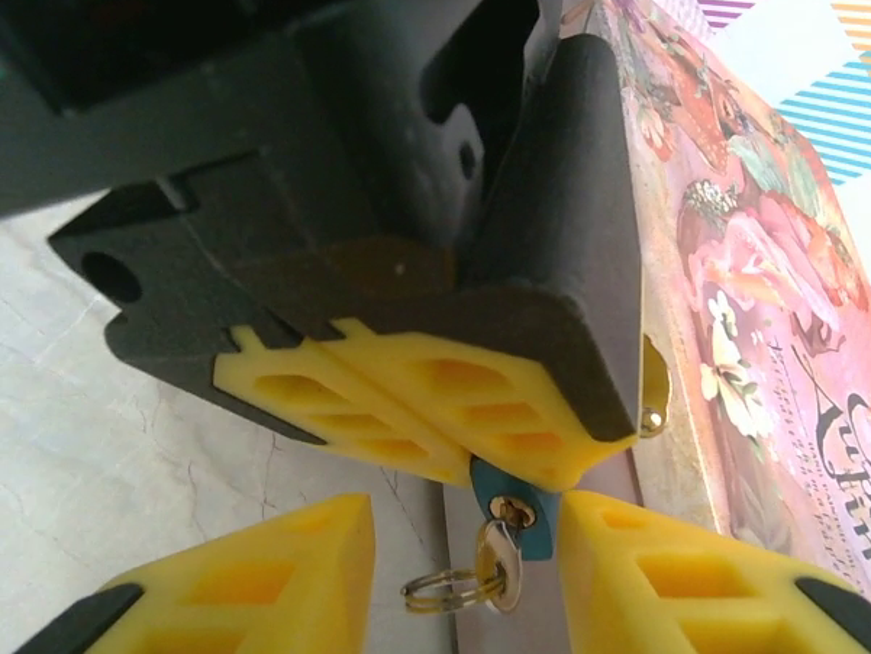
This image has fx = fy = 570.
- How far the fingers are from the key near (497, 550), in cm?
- About 0.7 centimetres
